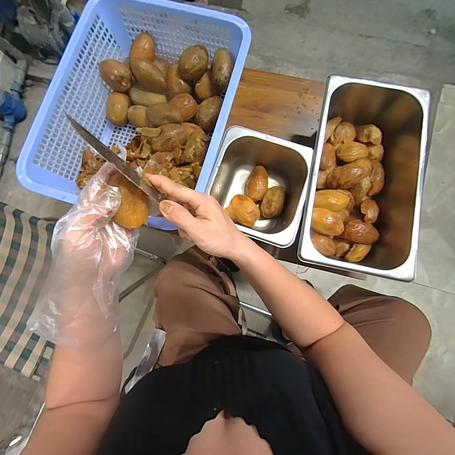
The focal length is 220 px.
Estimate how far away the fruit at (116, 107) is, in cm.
44.5
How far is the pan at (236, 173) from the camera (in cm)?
40.0
